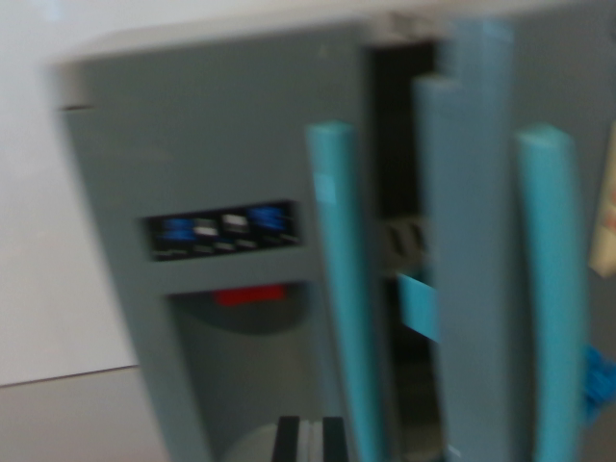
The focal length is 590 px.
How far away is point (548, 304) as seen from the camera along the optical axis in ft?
0.875

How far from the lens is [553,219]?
25.4cm

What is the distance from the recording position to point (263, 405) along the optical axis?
435 mm

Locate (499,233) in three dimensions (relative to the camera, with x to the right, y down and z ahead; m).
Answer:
(0.082, -0.002, 0.260)

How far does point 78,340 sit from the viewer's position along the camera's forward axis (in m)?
0.637

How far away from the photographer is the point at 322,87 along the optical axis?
0.985ft

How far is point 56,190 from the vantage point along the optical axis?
56.4 cm

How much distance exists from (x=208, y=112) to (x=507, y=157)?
0.152 meters

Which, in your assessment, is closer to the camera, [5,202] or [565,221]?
[565,221]

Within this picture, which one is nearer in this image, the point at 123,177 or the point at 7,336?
the point at 123,177

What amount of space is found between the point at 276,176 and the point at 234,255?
0.182ft

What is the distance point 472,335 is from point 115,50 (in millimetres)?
230

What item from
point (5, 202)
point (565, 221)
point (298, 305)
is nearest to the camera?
point (565, 221)

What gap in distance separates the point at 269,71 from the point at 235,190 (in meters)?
0.067

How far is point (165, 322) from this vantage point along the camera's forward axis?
364 millimetres

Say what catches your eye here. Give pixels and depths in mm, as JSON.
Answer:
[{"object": "fridge door", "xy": [472, 241], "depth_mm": 270}, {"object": "button panel", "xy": [223, 231], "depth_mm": 336}]

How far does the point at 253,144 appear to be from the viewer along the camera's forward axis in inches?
12.36

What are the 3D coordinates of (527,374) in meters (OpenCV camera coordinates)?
(0.104, 0.067, 0.287)
